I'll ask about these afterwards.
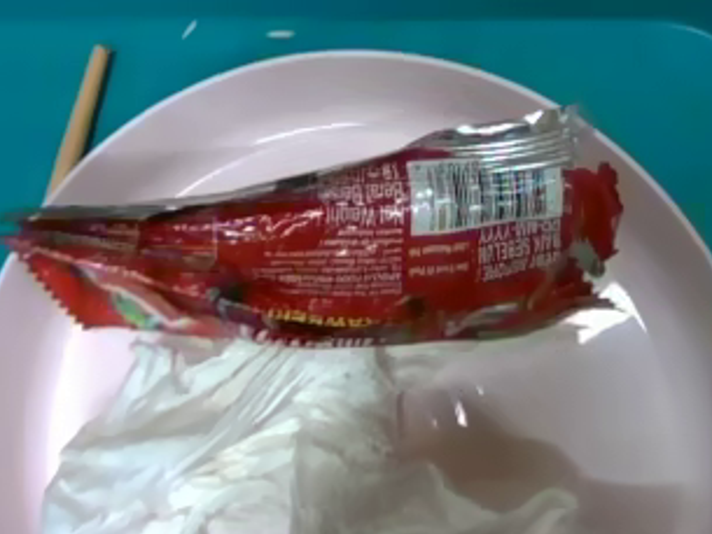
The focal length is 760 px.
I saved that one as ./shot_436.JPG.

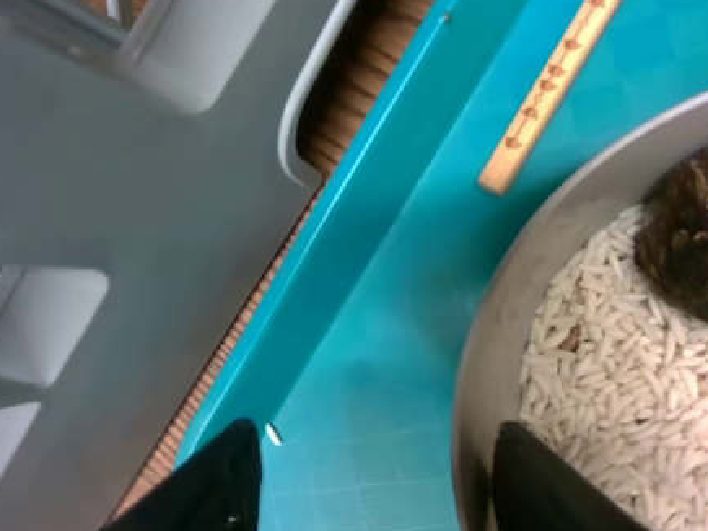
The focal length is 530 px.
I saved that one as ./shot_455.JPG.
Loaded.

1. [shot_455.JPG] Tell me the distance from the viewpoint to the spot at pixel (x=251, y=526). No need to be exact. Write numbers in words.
nine centimetres
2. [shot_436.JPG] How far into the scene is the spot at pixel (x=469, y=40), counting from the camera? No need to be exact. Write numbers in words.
nineteen centimetres
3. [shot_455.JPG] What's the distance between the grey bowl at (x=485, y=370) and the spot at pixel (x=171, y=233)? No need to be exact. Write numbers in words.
seven centimetres
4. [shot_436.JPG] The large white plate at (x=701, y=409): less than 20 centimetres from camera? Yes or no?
yes
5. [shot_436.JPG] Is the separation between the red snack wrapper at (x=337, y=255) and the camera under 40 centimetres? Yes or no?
yes
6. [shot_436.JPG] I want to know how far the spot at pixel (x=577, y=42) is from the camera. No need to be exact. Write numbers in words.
eighteen centimetres
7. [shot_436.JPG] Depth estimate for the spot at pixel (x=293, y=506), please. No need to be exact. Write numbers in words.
eighteen centimetres
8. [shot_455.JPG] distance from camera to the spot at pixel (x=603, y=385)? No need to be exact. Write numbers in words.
eleven centimetres
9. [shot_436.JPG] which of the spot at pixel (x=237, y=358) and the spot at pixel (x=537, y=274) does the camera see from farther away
the spot at pixel (x=237, y=358)
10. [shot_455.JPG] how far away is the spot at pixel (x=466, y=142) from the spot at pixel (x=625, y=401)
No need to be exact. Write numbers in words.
seven centimetres
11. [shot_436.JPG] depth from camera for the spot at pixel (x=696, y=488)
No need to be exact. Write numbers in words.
sixteen centimetres
